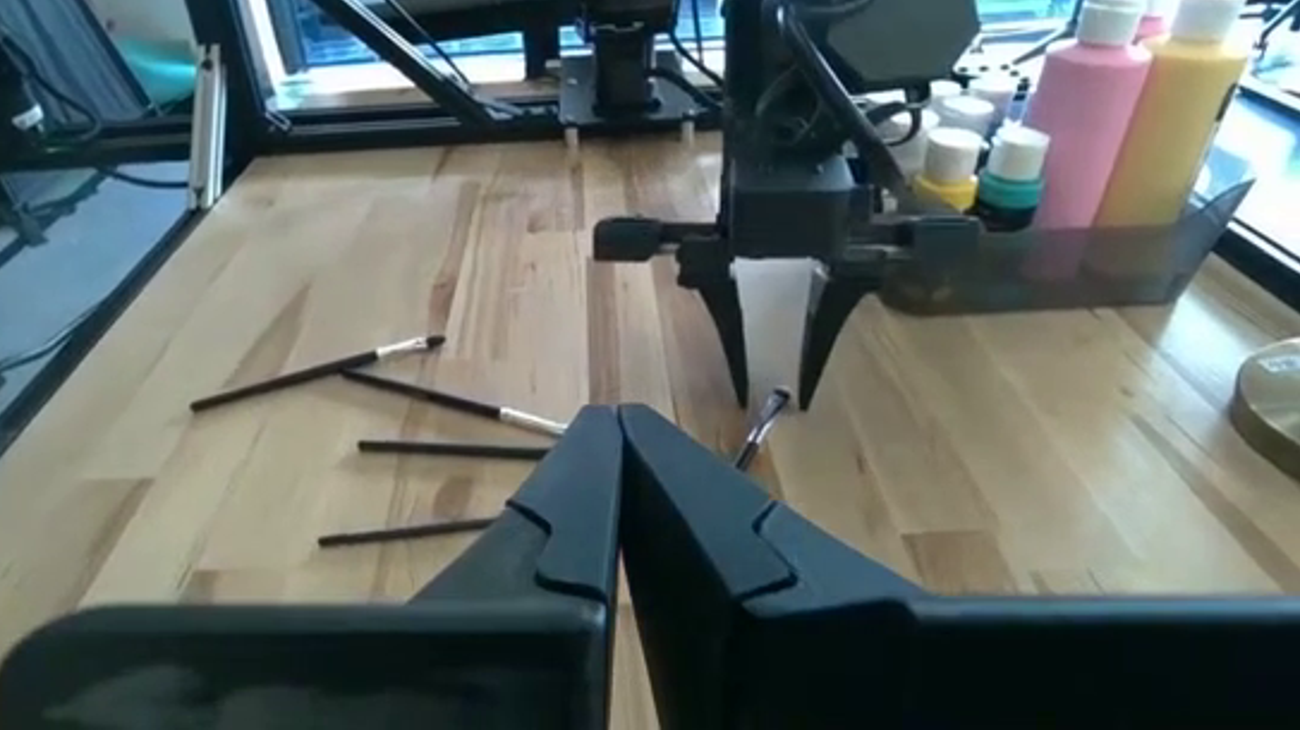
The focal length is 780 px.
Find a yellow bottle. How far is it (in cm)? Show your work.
Position in the image: (1195, 56)
Endpoints: (1139, 102), (1217, 124)
Span in pixels = √((1217 − 1139)² + (124 − 102)²) = 81 px
Actual span ≈ 4.3 cm
Distance from the camera = focal length × actual span ÷ span in pixels = 780 × 4.3 ÷ 81 = 41.4 cm
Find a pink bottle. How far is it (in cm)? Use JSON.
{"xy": [1083, 99], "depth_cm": 41.7}
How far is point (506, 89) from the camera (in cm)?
81.5
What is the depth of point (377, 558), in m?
0.34
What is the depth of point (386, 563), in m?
0.34
